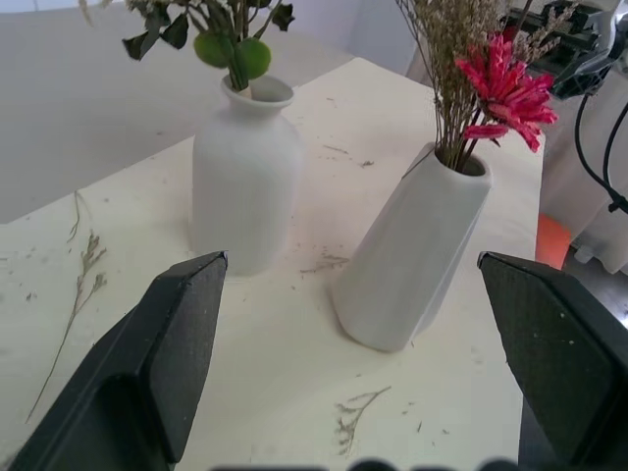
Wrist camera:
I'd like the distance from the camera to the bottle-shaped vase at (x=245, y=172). 24.0 cm
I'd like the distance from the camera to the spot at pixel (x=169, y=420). 6.5 cm
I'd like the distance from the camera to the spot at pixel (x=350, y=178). 43.6 cm
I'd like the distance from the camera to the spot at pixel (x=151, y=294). 7.3 cm
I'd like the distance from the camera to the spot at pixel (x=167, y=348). 6.5 cm
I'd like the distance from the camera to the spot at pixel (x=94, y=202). 31.9 cm
